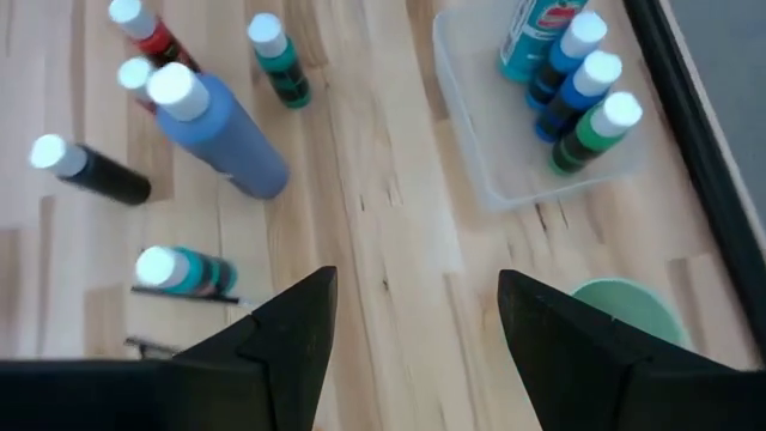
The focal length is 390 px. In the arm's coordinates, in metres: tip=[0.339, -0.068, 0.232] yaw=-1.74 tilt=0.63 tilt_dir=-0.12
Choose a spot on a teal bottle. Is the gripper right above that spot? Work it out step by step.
Teal bottle: pixel (272, 43)
Spot straight below the gripper: (405, 313)
Error right in the image ≈ -0.105 m
Error up in the image ≈ 0.203 m
Image right, in the arm's axes = (cos(yaw), sin(yaw)) = (cos(-1.74), sin(-1.74)) = (-0.168, -0.986)
Image up, in the arm's axes = (-sin(yaw), cos(yaw)) = (0.986, -0.168)
Move = error right × image right + error up × image up = -0.105 × (-0.168, -0.986) + 0.203 × (0.986, -0.168) = (0.218, 0.069) m
New position = tip + move = (0.339, -0.068) + (0.218, 0.069) = (0.557, 0.001) m
Distance to move = √(0.218² + 0.069²) = 0.229 m
Lined up (within 0.02 m)? 0.229 ≥ 0.02, so no
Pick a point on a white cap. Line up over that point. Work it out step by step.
White cap: pixel (180, 93)
Spot straight below the gripper: (405, 313)
Error right in the image ≈ -0.130 m
Error up in the image ≈ 0.116 m
Image right, in the arm's axes = (cos(yaw), sin(yaw)) = (cos(-1.74), sin(-1.74)) = (-0.168, -0.986)
Image up, in the arm's axes = (-sin(yaw), cos(yaw)) = (0.986, -0.168)
Move = error right × image right + error up × image up = -0.130 × (-0.168, -0.986) + 0.116 × (0.986, -0.168) = (0.136, 0.109) m
New position = tip + move = (0.339, -0.068) + (0.136, 0.109) = (0.475, 0.041) m
Distance to move = √(0.136² + 0.109²) = 0.174 m
Lined up before the move (within 0.02 m)? 0.174 ≥ 0.02, so no
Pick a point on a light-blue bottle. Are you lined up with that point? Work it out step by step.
Light-blue bottle: pixel (541, 19)
Spot straight below the gripper: (405, 313)
Error right in the image ≈ 0.108 m
Error up in the image ≈ 0.223 m
Image right, in the arm's axes = (cos(yaw), sin(yaw)) = (cos(-1.74), sin(-1.74)) = (-0.168, -0.986)
Image up, in the arm's axes = (-sin(yaw), cos(yaw)) = (0.986, -0.168)
Move = error right × image right + error up × image up = 0.108 × (-0.168, -0.986) + 0.223 × (0.986, -0.168) = (0.202, -0.144) m
New position = tip + move = (0.339, -0.068) + (0.202, -0.144) = (0.541, -0.212) m
Distance to move = √(0.202² + (-0.144)²) = 0.248 m
Lined up (within 0.02 m)? 0.248 ≥ 0.02, so no
